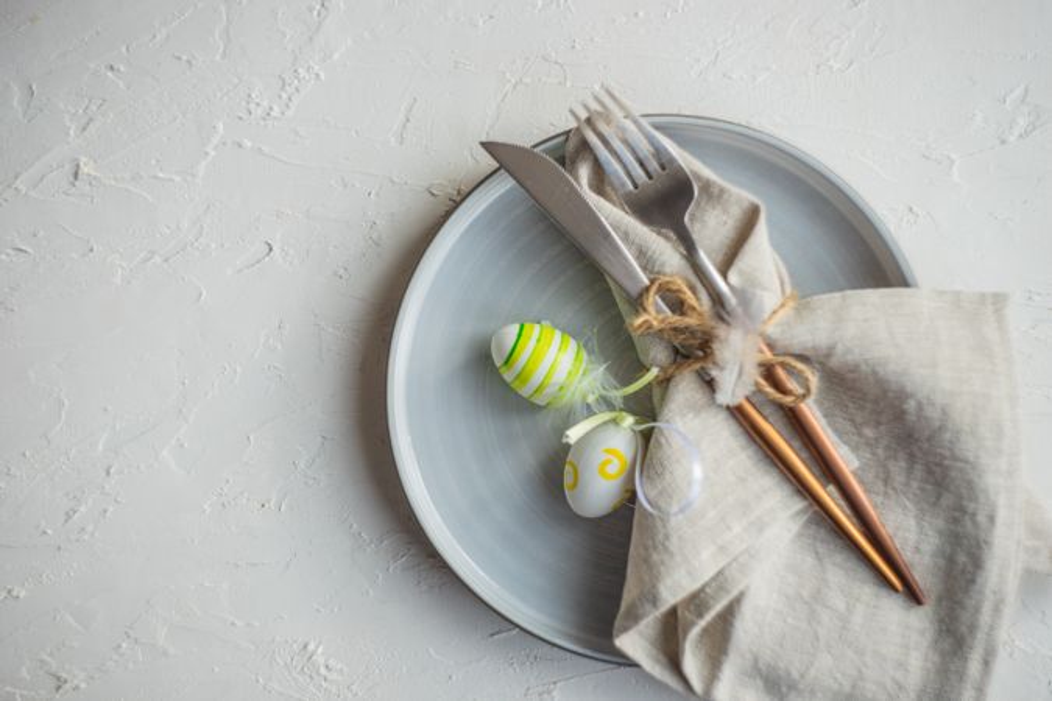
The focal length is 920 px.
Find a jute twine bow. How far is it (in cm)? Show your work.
Location: (705, 335)
Edges: (639, 302), (817, 388)
Span in the image = sqrt((817 - 639)**2 + (388 - 302)**2) = 198 px
True span ~ 7.0 cm
Distance = focal length * true span / span in the image = 920 * 7.0 / 198 = 32.5 cm
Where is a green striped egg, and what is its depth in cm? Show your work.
Location: (538, 362)
Edges: (493, 337), (577, 382)
Span in the image = sqrt((577 - 493)**2 + (382 - 337)**2) = 95 px
True span ~ 3.5 cm
Distance = focal length * true span / span in the image = 920 * 3.5 / 95 = 33.9 cm
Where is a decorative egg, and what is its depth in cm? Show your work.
Location: (602, 469)
Edges: (580, 514), (622, 426)
Span in the image = sqrt((622 - 580)**2 + (514 - 426)**2) = 98 px
True span ~ 3.5 cm
Distance = focal length * true span / span in the image = 920 * 3.5 / 98 = 32.9 cm
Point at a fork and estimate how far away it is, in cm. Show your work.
Location: (669, 211)
Edges: (599, 98), (921, 603)
Span in the image = sqrt((921 - 599)**2 + (603 - 98)**2) = 599 px
True span ~ 22.1 cm
Distance = focal length * true span / span in the image = 920 * 22.1 / 599 = 33.9 cm
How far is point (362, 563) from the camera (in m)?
0.388
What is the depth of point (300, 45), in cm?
39.5
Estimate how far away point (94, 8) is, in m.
0.401
